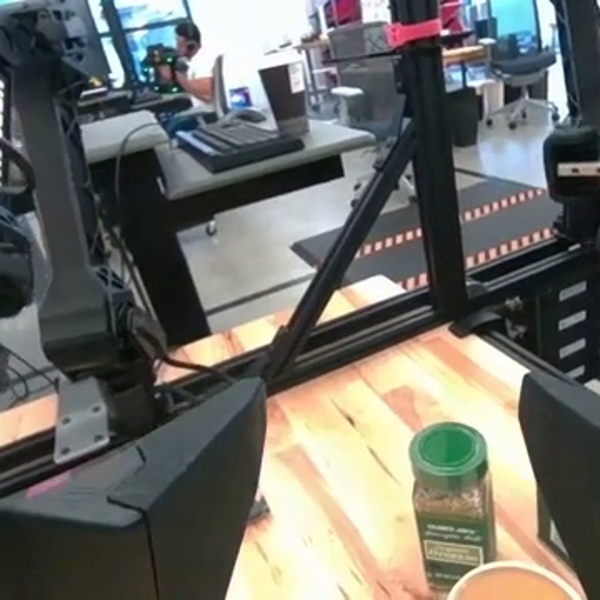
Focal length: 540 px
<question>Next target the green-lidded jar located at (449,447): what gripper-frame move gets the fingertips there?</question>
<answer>Right by 0.046 m, down by 0.129 m, forward by 0.169 m</answer>
